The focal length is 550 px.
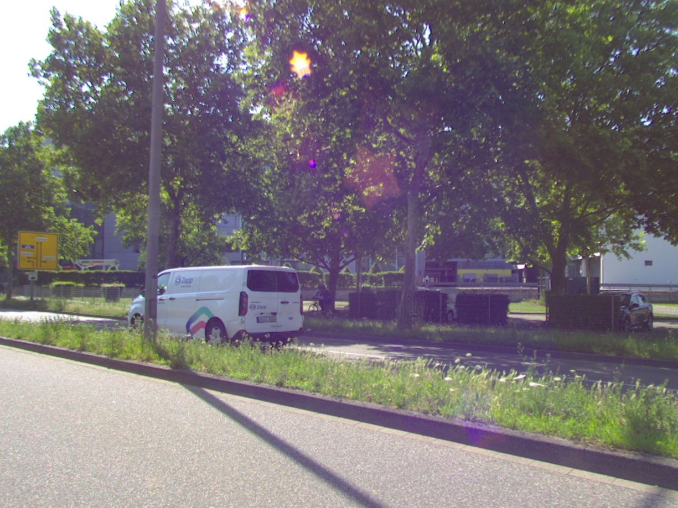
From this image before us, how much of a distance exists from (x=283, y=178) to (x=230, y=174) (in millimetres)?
8531

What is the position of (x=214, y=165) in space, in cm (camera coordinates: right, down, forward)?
(-562, -391, 2538)

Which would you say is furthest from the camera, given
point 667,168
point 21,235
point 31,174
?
point 31,174

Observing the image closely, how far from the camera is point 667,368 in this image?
1050 centimetres

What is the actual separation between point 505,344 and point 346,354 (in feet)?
13.1

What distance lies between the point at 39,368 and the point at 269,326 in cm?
405

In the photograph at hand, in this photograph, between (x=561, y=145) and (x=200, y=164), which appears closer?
(x=561, y=145)

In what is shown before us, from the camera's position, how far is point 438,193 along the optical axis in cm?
1839

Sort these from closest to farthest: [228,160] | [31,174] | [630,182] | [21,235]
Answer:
[630,182] → [228,160] → [21,235] → [31,174]

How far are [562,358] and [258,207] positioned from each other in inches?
758

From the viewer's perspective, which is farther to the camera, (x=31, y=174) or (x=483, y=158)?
(x=31, y=174)

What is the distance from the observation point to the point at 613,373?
32.1ft

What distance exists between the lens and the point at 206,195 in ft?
77.5

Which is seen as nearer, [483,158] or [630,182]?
[630,182]

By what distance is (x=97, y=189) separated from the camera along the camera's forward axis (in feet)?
88.6

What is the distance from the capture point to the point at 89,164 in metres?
23.8

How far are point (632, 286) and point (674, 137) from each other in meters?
42.2

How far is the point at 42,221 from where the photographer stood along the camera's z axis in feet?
152

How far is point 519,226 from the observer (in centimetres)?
2070

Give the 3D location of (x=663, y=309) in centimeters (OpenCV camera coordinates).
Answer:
(1131, 189, 1881)

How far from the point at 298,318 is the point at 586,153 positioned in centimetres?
1006

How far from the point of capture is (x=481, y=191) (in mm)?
22348

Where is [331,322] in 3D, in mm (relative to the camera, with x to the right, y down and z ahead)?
(-169, 1508, 12435)
